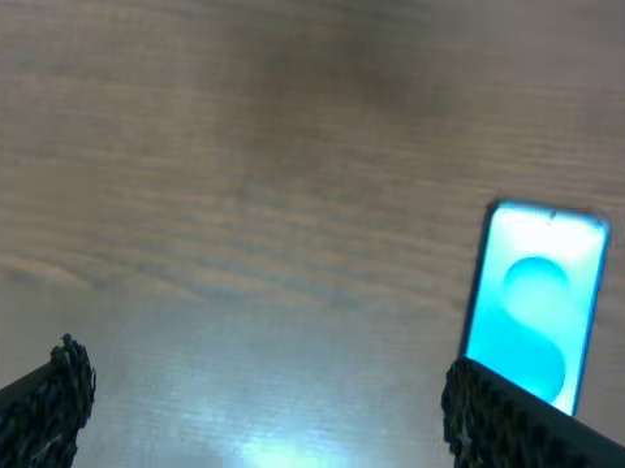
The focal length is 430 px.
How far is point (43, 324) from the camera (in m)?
0.285
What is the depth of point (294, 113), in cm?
28.2
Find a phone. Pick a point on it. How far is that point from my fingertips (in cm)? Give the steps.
Where the fingertips would meet: pixel (263, 384), depth ≈ 9.5 cm
Phone: pixel (538, 280), depth ≈ 26.9 cm
Ahead = object depth - fingertip depth = 26.9 - 9.5 = 17.4 cm
Right of the fingertips ≈ 17.5 cm
Down from the fingertips ≈ -0.4 cm
Straight-line distance = √(ahead² + right² + down²) = √(17.4² + 17.5² + (-0.4)²) = 24.7 cm
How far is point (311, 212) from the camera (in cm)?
28.1
